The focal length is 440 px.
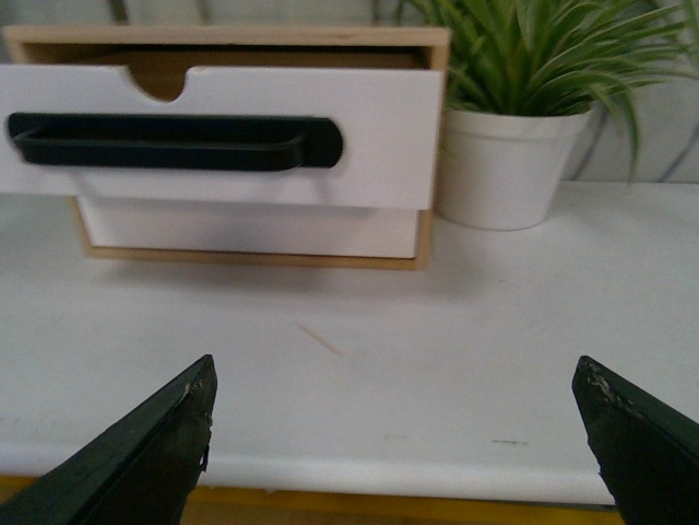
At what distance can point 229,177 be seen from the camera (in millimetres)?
274

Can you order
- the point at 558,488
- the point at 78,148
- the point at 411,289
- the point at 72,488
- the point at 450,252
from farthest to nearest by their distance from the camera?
the point at 450,252 → the point at 411,289 → the point at 78,148 → the point at 558,488 → the point at 72,488

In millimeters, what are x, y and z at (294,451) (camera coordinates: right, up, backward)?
(-30, -100, -237)

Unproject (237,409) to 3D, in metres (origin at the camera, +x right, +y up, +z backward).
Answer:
(-0.067, -0.085, -0.260)

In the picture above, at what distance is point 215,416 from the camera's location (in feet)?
0.841

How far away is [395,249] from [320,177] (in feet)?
0.399

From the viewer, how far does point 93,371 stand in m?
0.287

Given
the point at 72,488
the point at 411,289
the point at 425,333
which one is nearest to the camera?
the point at 72,488

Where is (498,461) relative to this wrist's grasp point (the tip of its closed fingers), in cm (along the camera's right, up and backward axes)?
(7.1, -8.0, -12.8)

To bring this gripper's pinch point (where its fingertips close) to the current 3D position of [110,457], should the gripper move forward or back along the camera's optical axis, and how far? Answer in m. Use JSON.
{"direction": "back", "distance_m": 0.033}

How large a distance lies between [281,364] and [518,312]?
0.180 m

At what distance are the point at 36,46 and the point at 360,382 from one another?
31.6 cm

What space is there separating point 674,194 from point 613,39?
22.2 centimetres

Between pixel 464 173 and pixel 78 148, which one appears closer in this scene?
pixel 78 148

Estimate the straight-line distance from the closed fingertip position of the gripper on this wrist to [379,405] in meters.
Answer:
0.170

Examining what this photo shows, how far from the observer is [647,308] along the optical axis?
333mm

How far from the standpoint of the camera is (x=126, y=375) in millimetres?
282

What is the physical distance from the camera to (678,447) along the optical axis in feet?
0.234

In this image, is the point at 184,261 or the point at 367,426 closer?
the point at 367,426

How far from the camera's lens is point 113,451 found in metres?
0.069

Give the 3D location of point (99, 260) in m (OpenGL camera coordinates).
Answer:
(-0.228, 0.006, -0.394)

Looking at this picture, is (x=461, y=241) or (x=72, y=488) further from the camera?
(x=461, y=241)

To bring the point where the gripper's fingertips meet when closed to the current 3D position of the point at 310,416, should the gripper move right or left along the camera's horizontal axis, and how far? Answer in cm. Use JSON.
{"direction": "left", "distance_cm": 3.1}

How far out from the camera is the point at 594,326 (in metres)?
0.316

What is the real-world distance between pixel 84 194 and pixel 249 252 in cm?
13.3

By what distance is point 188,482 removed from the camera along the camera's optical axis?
0.087 meters

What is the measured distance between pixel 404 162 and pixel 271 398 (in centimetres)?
16.5
